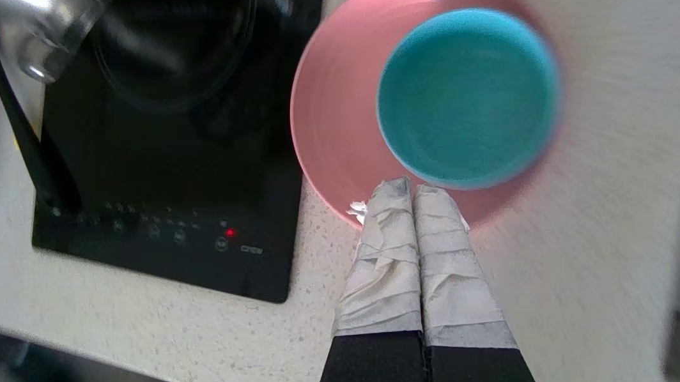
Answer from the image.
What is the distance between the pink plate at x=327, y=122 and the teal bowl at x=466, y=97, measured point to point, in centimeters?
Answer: 11.3 cm
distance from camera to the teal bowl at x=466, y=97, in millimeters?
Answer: 309 mm
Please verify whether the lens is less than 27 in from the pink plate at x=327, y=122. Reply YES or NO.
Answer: YES
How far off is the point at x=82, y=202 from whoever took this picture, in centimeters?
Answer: 44.7 cm
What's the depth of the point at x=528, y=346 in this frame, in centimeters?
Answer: 29.7 cm
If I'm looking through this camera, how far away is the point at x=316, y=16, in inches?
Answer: 14.3 in
